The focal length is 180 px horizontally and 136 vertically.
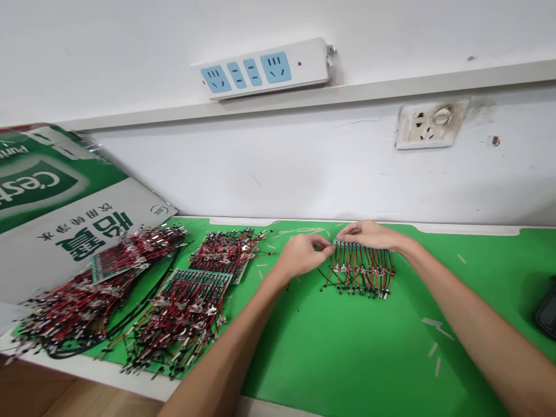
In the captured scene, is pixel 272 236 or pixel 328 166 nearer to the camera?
pixel 328 166

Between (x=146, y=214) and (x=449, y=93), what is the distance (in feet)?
2.453

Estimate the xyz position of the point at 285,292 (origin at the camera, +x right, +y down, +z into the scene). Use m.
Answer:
(0.015, 0.199, 0.337)

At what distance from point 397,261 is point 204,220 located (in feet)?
1.740

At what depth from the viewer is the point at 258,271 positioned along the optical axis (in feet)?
1.286

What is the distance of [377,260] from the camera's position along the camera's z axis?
311 mm

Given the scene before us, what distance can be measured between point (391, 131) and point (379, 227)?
0.700 ft

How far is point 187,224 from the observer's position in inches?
23.73

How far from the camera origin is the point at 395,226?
0.373 metres

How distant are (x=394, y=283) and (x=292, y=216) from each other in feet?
1.027

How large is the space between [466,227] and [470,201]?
7.9 centimetres

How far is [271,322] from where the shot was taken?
0.306 metres

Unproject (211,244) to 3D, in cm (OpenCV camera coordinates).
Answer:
(-14.3, 10.9, 46.7)

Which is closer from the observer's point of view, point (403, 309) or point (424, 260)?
point (424, 260)

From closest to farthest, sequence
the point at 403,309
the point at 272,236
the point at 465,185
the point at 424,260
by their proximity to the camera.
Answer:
1. the point at 424,260
2. the point at 403,309
3. the point at 465,185
4. the point at 272,236

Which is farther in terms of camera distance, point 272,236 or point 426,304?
point 272,236

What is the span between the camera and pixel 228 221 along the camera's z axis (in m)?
0.575

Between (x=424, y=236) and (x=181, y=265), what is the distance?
0.532 meters

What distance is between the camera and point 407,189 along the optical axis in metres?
0.331

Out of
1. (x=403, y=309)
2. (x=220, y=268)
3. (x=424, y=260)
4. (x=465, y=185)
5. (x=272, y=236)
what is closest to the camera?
(x=424, y=260)

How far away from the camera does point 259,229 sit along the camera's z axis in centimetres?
50.1

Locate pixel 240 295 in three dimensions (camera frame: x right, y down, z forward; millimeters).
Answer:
(-65, 210, 363)

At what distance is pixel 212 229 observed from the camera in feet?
1.802
